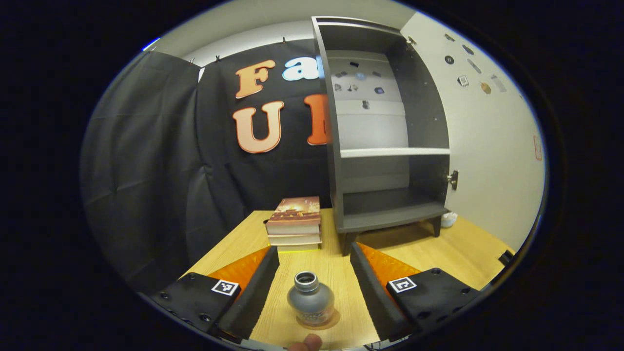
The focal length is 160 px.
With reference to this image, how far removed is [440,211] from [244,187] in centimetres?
97.6

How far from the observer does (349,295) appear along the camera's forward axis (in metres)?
0.266

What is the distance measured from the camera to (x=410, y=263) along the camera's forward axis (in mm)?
319

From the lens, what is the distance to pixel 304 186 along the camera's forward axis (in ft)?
2.844

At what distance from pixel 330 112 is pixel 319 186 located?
568 millimetres

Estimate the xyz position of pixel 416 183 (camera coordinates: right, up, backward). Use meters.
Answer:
(0.421, -0.023, -0.558)

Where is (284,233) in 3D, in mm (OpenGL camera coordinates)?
(-99, -205, -484)

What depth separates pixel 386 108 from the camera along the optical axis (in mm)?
589

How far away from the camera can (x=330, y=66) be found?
1.845 feet

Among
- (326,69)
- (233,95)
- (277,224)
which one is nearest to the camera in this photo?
(326,69)

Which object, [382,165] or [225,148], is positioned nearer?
[382,165]

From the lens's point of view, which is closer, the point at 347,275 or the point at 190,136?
the point at 347,275

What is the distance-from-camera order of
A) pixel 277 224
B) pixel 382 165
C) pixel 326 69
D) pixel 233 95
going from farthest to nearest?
pixel 233 95 → pixel 382 165 → pixel 277 224 → pixel 326 69

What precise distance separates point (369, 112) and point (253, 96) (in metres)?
0.674

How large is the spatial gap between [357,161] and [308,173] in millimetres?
313

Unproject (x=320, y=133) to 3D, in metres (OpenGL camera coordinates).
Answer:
(0.028, 0.261, -0.790)

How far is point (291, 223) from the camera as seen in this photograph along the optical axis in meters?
0.479

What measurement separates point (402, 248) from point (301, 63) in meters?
1.178

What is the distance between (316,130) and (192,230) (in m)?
0.958

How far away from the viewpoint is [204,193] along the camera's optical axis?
77.8 cm

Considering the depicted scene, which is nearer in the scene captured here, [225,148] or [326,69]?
[326,69]

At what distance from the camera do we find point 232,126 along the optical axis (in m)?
0.820

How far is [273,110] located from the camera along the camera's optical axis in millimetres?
788
